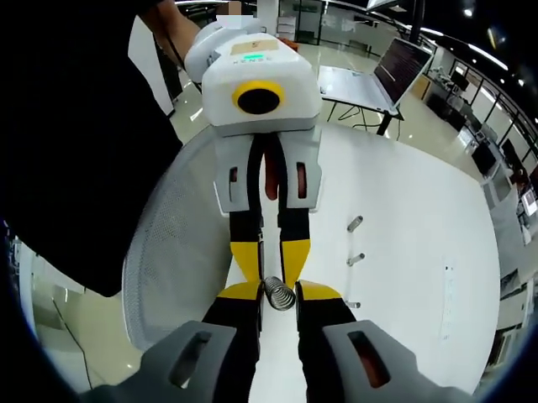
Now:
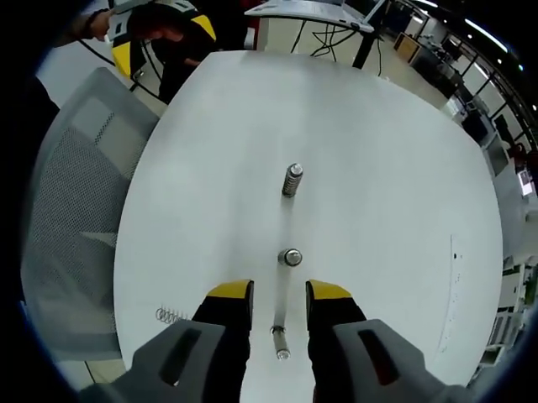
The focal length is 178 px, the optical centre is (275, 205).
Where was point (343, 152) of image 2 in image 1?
[376, 205]
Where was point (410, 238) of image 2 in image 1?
[414, 254]
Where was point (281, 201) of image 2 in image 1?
[346, 234]
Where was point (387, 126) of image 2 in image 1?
[402, 184]
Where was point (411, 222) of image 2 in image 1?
[414, 244]
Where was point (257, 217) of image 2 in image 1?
[335, 241]
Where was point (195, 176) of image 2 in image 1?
hidden
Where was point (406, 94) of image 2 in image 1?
[417, 151]
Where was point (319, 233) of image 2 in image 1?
[366, 250]
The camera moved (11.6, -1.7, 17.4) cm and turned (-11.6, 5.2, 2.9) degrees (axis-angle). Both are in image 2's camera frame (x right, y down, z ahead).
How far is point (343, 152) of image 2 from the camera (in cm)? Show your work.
Match in image 1: (376, 205)
Lens distortion: too large to triangulate
Estimated depth ≈ 24.1 cm
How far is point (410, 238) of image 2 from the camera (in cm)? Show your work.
Match in image 1: (414, 254)
Lens distortion: too large to triangulate
Estimated depth ≈ 20.8 cm
